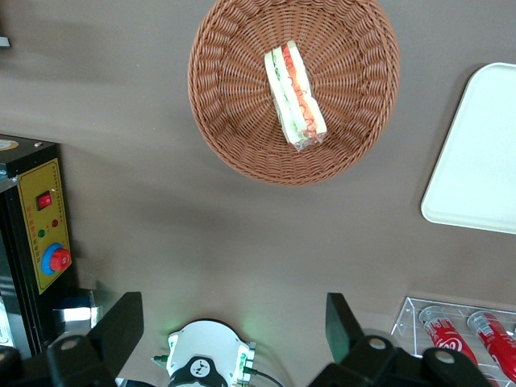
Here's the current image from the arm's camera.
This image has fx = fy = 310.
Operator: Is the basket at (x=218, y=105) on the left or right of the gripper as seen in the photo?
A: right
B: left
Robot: B
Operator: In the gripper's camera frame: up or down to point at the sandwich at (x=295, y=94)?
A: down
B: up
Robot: B
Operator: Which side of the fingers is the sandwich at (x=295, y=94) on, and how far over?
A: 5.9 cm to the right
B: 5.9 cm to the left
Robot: A
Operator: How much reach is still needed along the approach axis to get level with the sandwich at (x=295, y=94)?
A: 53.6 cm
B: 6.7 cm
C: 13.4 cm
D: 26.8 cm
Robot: D
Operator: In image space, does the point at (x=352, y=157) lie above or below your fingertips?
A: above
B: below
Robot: A
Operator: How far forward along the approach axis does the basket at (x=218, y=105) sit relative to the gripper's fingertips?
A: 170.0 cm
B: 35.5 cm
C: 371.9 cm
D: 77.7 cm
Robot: B
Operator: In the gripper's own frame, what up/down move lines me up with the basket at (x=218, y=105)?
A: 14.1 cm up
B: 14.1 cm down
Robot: A
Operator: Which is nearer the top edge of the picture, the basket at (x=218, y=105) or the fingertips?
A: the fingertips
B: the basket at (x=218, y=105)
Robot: B
